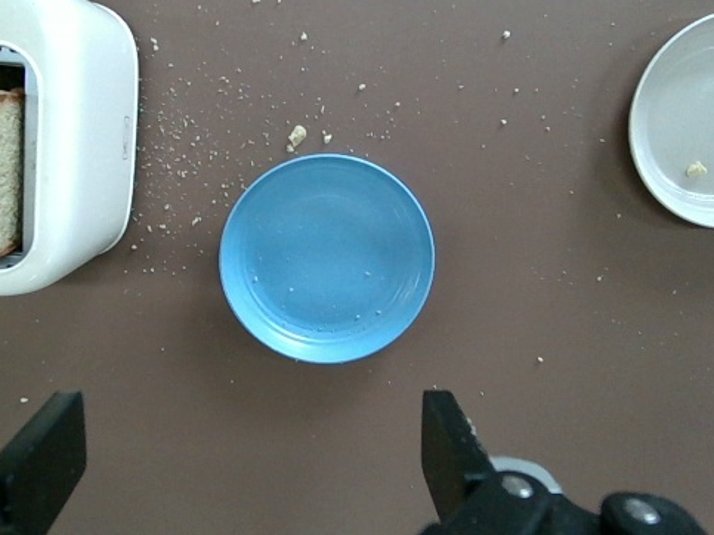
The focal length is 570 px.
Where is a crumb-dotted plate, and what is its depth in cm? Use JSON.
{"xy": [695, 107], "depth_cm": 51.4}
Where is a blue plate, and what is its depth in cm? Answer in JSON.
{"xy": [327, 243], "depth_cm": 54.3}
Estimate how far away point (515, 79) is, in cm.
52.7
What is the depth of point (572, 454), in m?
0.577
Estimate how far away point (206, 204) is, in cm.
54.5
